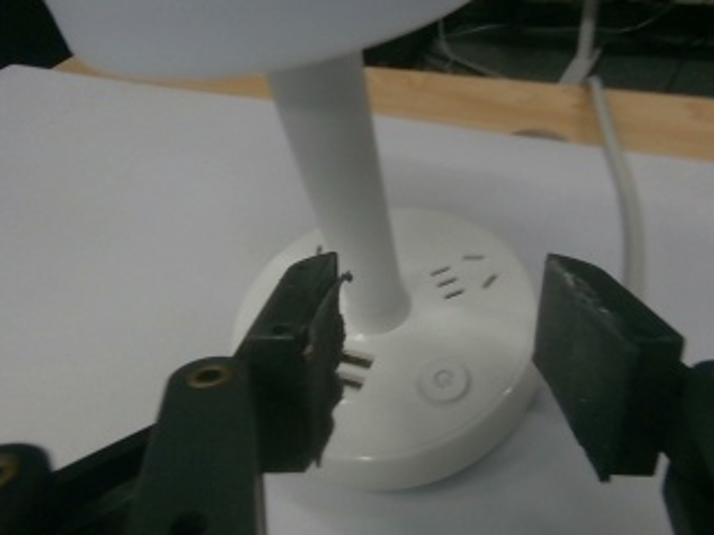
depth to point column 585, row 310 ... 3.1 in
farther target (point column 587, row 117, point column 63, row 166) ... point column 63, row 166
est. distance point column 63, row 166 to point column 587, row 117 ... 14.7 in
